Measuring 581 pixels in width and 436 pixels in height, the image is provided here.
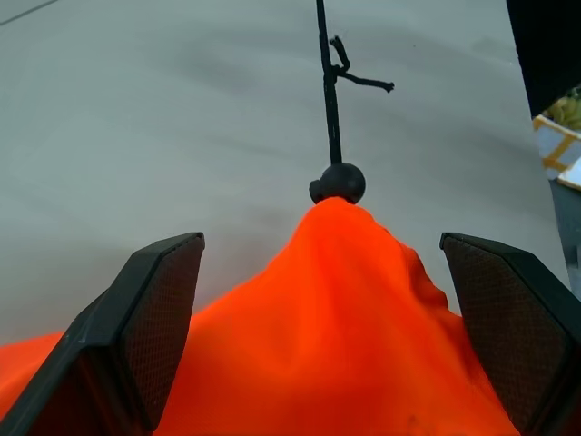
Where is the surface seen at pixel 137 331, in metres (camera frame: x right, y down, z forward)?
(-0.027, 0.020, 0.063)

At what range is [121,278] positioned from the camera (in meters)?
0.07

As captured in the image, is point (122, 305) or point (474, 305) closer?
point (122, 305)

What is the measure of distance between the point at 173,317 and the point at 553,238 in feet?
0.80

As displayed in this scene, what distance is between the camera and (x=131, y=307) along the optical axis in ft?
0.21

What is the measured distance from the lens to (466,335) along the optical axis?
0.09 m

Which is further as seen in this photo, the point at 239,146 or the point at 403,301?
the point at 239,146

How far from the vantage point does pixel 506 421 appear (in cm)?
8.9

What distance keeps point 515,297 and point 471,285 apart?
0.060ft

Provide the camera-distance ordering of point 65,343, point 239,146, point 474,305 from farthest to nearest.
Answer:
point 239,146
point 474,305
point 65,343

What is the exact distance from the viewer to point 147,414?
0.07 metres

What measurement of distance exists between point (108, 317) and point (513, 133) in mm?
335

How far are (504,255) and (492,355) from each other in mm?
23

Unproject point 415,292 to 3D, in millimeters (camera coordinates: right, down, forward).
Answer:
(36, 21, 104)

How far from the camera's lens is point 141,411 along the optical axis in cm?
6.4

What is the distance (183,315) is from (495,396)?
72 mm

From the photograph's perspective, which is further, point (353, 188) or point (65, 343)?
point (353, 188)

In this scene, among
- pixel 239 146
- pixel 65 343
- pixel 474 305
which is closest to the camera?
pixel 65 343

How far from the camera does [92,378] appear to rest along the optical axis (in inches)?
2.21

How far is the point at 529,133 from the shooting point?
0.30m

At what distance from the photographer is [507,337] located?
0.07 metres

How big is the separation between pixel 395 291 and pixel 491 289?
0.084 feet

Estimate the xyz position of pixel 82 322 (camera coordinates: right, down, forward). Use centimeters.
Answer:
(-3.6, 1.8, 6.1)
